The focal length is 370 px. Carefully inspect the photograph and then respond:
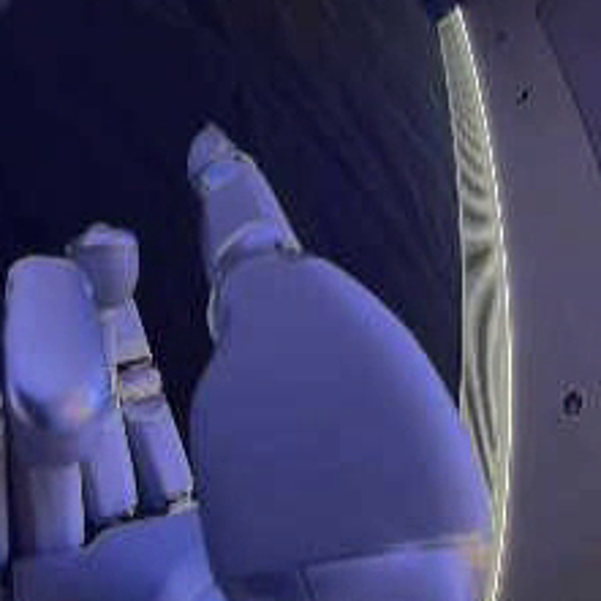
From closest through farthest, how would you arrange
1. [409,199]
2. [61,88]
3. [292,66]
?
[61,88], [292,66], [409,199]

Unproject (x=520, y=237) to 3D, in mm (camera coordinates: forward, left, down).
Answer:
(1681, -1103, -236)

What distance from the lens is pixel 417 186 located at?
1506 millimetres

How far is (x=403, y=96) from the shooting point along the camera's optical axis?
1617 millimetres

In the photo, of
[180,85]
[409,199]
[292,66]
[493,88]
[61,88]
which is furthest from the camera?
[493,88]

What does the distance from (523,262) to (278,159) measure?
134.7 cm

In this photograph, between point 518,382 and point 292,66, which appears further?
point 518,382

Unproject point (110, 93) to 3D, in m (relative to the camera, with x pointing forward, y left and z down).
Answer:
(0.604, 0.358, -0.334)

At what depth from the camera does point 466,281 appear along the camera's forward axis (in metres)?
1.628

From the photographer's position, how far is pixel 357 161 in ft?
3.904

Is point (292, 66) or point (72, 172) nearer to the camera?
point (72, 172)

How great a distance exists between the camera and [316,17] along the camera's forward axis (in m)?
1.216

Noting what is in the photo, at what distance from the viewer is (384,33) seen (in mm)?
1644

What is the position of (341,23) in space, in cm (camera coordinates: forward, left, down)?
(133.9, -20.9, -88.7)

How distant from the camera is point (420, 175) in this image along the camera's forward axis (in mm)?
1549

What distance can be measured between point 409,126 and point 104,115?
135.8 cm

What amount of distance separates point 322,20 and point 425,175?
2.288 feet

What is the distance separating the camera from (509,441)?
1402 millimetres

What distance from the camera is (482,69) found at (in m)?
2.165

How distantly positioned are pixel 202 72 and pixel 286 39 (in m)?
0.395

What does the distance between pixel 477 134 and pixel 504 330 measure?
0.968m

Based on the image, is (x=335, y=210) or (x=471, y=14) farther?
(x=471, y=14)

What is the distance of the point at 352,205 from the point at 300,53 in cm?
42.7
